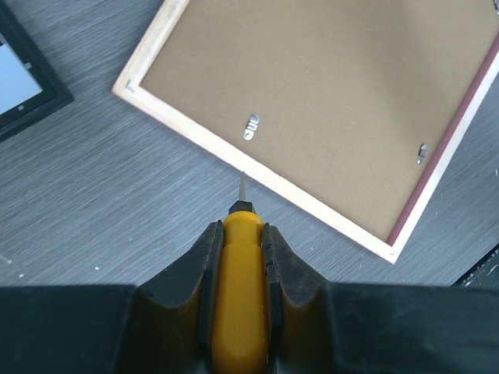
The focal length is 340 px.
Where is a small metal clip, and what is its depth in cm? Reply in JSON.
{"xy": [254, 120], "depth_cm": 30.7}
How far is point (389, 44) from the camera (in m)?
0.344
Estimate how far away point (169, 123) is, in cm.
27.7
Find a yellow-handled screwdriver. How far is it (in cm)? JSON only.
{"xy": [240, 338], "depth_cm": 8.0}
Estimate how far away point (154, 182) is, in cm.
29.3
